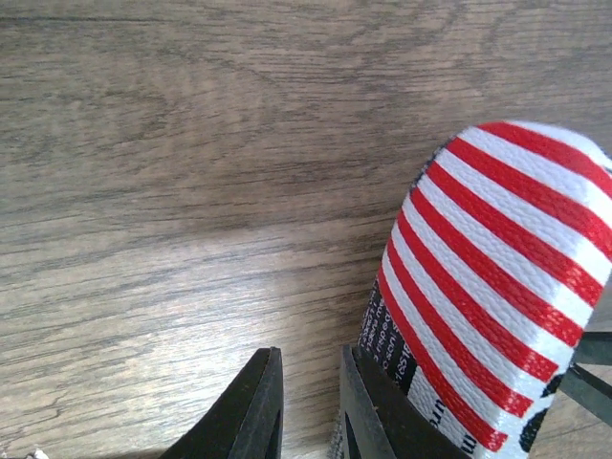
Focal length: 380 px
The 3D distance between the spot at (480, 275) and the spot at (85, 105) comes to 4 in.
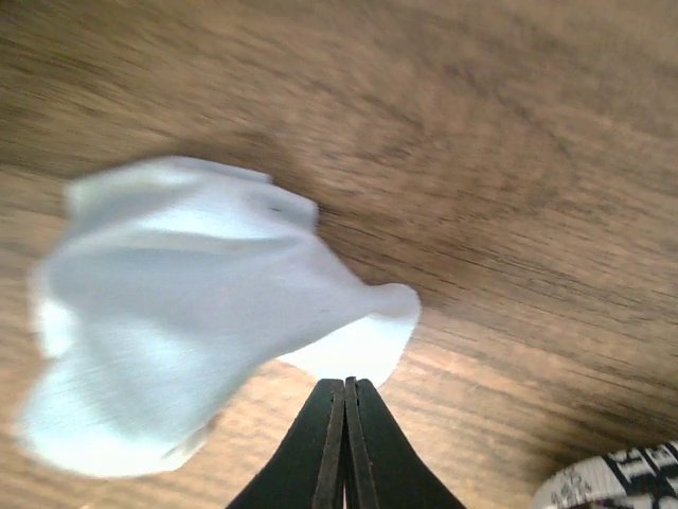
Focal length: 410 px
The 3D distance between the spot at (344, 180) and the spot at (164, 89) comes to 2 in.
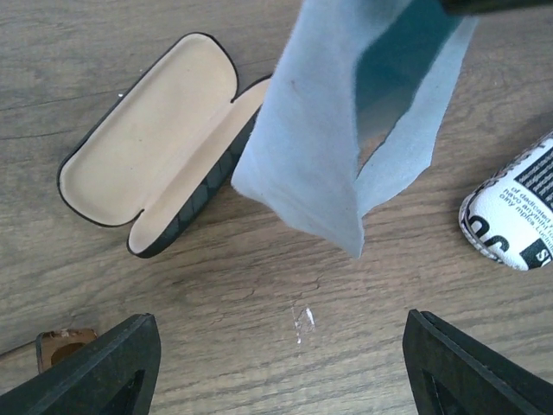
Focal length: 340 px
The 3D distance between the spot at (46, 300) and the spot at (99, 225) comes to 3 in.
